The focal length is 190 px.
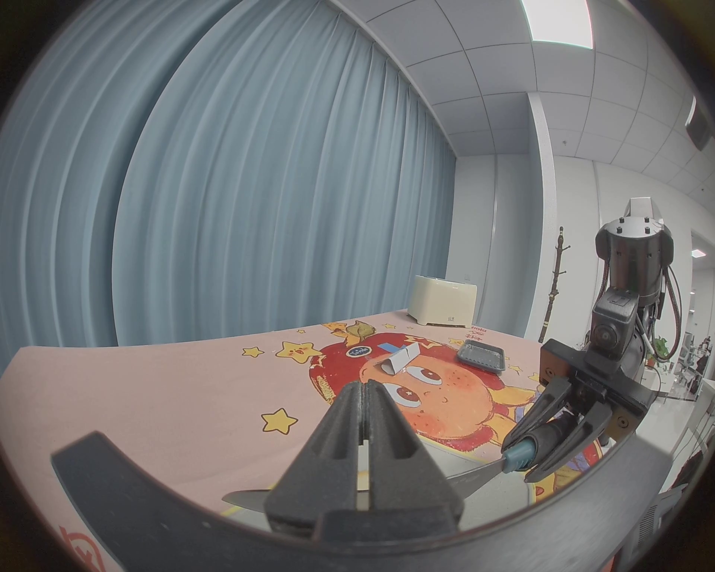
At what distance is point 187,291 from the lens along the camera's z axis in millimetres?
601

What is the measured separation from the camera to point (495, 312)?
225.2 centimetres

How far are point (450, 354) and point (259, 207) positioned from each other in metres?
0.880

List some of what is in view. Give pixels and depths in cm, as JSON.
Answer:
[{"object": "cream toaster", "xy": [443, 300], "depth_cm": 60.3}, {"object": "dark grey tray", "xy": [482, 356], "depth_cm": 37.0}]

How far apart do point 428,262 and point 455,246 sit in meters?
0.819

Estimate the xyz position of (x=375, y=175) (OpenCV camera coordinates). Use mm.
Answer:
(130, -756, 1223)

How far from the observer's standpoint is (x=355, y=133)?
102.6cm

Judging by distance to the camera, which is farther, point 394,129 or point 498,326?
point 498,326

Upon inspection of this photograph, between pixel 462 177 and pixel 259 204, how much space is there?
2.841m

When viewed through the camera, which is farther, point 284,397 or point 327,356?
point 327,356

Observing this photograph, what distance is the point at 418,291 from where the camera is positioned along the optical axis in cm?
66.0

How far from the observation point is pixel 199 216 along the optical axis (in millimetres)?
619

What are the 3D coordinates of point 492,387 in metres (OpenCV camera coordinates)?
(0.233, 0.175, 0.266)

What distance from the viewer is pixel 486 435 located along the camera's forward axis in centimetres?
16.6

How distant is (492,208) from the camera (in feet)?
7.213

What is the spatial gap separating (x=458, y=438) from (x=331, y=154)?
1.222 meters

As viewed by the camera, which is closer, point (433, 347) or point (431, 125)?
point (433, 347)

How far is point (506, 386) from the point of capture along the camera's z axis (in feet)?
0.875
